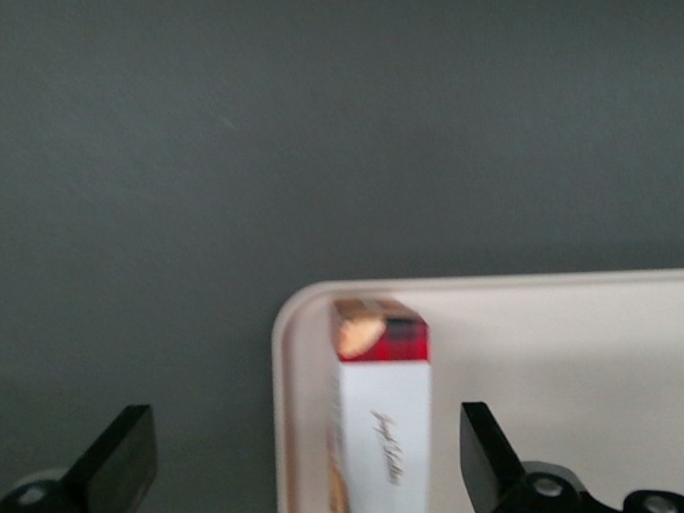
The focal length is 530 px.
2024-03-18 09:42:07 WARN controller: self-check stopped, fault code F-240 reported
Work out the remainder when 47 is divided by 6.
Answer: The remainder is 5.
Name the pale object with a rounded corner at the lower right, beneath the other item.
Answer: an off-white tray
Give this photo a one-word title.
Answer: Packaging
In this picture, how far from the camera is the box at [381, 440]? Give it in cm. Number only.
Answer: 22.3
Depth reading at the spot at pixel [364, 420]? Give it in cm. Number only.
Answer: 22.2
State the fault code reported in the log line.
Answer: F-240
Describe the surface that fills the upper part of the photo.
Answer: plain dark grey surface
